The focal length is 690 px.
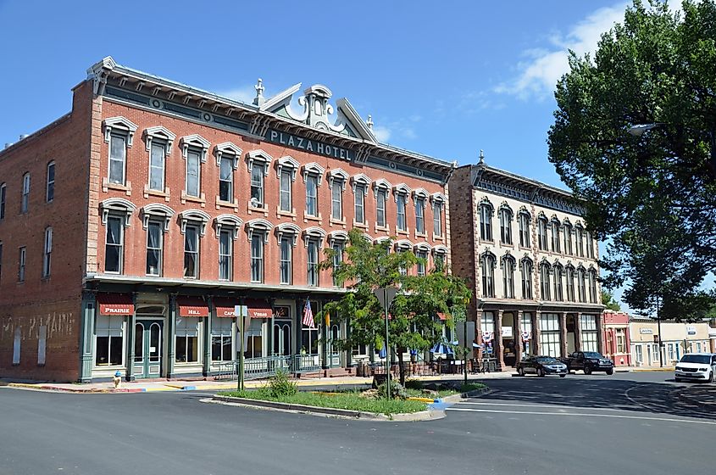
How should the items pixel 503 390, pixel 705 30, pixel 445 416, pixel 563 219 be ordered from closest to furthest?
pixel 445 416 → pixel 705 30 → pixel 503 390 → pixel 563 219

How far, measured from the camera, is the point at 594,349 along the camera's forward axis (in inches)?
2344

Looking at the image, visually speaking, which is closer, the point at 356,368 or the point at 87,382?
the point at 87,382

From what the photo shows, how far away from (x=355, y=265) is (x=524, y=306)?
3025 centimetres

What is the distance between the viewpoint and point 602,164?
1101 inches

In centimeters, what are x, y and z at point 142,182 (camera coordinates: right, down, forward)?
(-958, -243, 3058)

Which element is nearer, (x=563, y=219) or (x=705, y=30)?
(x=705, y=30)

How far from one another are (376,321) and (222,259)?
43.0 ft

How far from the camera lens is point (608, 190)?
94.2 feet

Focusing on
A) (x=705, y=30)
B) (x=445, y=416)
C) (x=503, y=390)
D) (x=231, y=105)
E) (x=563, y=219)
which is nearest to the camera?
(x=445, y=416)

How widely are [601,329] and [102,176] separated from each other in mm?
46367

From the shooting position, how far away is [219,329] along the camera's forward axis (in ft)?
108

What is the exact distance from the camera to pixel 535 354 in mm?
52000

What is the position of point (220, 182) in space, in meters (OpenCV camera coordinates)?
(-6.76, -2.69, 33.81)

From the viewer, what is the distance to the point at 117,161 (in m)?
30.0

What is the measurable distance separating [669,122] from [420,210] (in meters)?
23.5

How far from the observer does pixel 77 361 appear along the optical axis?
28.1 m

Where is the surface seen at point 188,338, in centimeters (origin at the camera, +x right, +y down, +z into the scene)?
(-782, 467, 3170)

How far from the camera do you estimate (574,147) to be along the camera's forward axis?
2856 centimetres

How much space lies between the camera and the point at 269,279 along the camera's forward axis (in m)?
35.3

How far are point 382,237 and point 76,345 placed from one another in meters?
19.2

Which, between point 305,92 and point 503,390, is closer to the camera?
point 503,390

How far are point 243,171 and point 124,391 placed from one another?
13.3 meters
